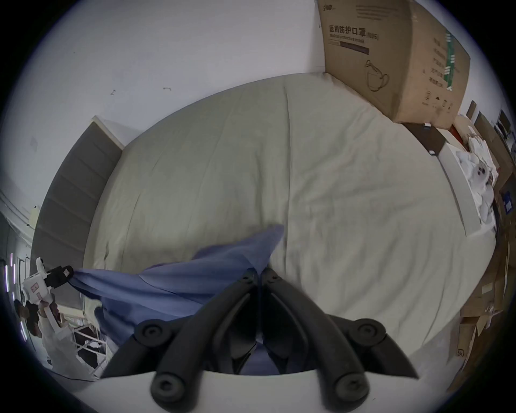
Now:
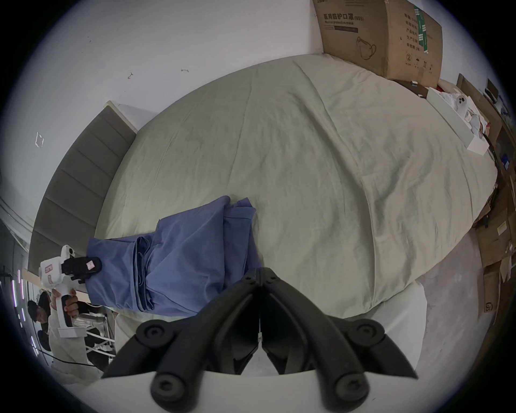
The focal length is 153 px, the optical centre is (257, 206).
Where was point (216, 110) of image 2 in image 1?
[180, 163]
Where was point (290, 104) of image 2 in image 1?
[250, 182]
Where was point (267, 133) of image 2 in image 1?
[212, 233]
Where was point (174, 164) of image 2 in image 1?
[139, 232]
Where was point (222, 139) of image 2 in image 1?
[175, 222]
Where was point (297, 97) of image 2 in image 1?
[262, 169]
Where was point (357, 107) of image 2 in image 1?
[334, 198]
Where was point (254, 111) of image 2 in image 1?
[211, 186]
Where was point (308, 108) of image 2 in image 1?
[267, 196]
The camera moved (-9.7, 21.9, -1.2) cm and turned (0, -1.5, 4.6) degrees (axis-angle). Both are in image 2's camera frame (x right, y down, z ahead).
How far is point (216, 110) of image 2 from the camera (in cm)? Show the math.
Same point in image 1: (180, 163)
Lens distortion: too large to triangulate
Estimated depth ≈ 44.9 cm
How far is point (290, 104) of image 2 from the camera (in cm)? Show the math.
Same point in image 1: (250, 182)
Lens distortion: too large to triangulate
Estimated depth ≈ 33.9 cm
